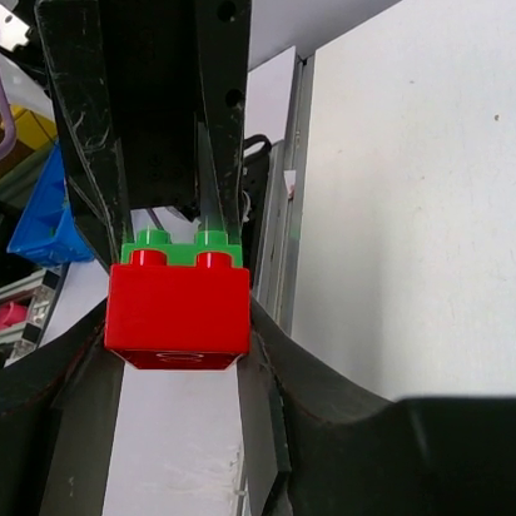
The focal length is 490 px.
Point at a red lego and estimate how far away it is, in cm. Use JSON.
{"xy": [174, 316], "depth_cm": 10.7}
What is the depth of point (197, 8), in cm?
18.2
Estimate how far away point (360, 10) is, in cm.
67.8
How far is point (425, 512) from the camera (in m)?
0.031
